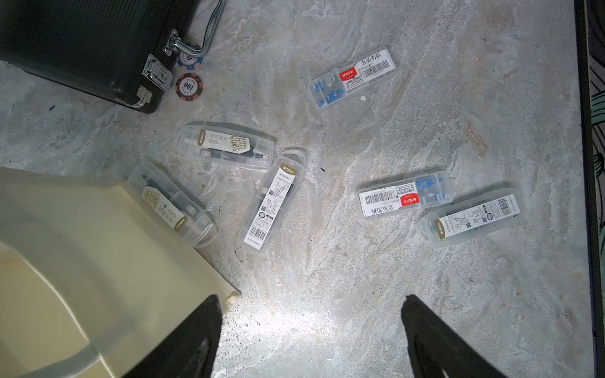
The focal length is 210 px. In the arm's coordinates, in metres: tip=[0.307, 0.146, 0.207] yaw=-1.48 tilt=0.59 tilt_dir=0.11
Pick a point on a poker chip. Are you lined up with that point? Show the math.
Poker chip: at (187, 87)
Going straight down, the gripper lands at: (308, 245)
Offset right in the image ≈ -0.185 m
Offset up in the image ≈ 0.218 m
Image right, in the arm's axes = (cos(yaw), sin(yaw)) = (cos(-1.48), sin(-1.48)) = (0.091, -0.996)
Image up, in the arm's axes = (-sin(yaw), cos(yaw)) = (0.996, 0.091)
Move = offset right * image right + offset up * image up = -0.185 * (0.091, -0.996) + 0.218 * (0.996, 0.091) = (0.200, 0.204) m
Target = tip + move = (0.307, 0.146) + (0.200, 0.204) = (0.507, 0.350) m
Distance to move = sqrt(0.200^2 + 0.204^2) = 0.286 m
Lined up (within 0.02 m)? 0.286 >= 0.02, so no
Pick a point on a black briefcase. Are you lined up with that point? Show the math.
Black briefcase: at (101, 46)
Going straight down, the gripper lands at: (308, 245)
Offset right in the image ≈ -0.257 m
Offset up in the image ≈ 0.230 m
Image right, in the arm's axes = (cos(yaw), sin(yaw)) = (cos(-1.48), sin(-1.48)) = (0.091, -0.996)
Image up, in the arm's axes = (-sin(yaw), cos(yaw)) = (0.996, 0.091)
Move = offset right * image right + offset up * image up = -0.257 * (0.091, -0.996) + 0.230 * (0.996, 0.091) = (0.206, 0.277) m
Target = tip + move = (0.307, 0.146) + (0.206, 0.277) = (0.513, 0.423) m
Distance to move = sqrt(0.206^2 + 0.277^2) = 0.345 m
Lined up (within 0.02 m)? 0.345 >= 0.02, so no
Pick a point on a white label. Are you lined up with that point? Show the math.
White label: at (463, 221)
Going straight down, the gripper lands at: (308, 245)
Offset right in the image ≈ 0.209 m
Offset up in the image ≈ 0.034 m
Image right, in the arm's axes = (cos(yaw), sin(yaw)) = (cos(-1.48), sin(-1.48)) = (0.091, -0.996)
Image up, in the arm's axes = (-sin(yaw), cos(yaw)) = (0.996, 0.091)
Move = offset right * image right + offset up * image up = 0.209 * (0.091, -0.996) + 0.034 * (0.996, 0.091) = (0.053, -0.205) m
Target = tip + move = (0.307, 0.146) + (0.053, -0.205) = (0.360, -0.059) m
Distance to move = sqrt(0.053^2 + (-0.205)^2) = 0.212 m
Lined up (within 0.02 m)? 0.212 >= 0.02, so no
